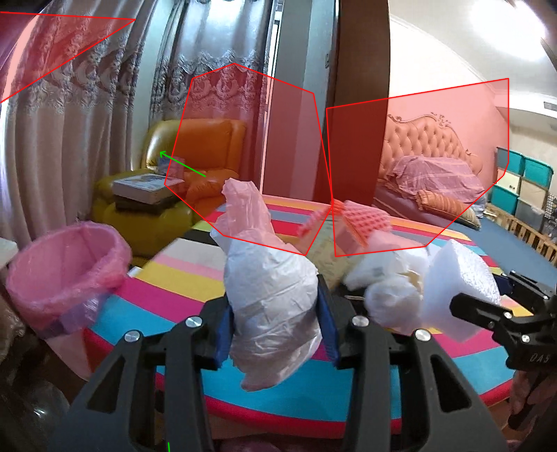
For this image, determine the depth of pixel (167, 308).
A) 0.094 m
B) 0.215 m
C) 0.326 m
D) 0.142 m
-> B
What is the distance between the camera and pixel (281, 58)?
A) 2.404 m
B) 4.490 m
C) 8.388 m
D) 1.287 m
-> D
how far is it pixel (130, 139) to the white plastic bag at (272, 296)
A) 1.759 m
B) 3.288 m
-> A
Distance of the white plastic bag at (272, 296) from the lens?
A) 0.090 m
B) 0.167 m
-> A
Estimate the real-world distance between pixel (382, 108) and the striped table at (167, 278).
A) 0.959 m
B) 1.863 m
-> A
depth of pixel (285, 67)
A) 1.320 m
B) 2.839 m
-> A
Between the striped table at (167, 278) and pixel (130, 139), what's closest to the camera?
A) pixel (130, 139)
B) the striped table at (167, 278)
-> B
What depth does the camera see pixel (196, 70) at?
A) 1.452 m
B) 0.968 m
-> A
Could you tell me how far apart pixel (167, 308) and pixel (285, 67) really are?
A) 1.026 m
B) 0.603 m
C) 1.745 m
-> C
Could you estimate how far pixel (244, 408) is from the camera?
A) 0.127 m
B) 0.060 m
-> A
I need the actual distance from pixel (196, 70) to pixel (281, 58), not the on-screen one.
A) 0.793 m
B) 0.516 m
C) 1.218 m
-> A
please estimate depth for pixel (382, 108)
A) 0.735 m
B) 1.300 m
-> A
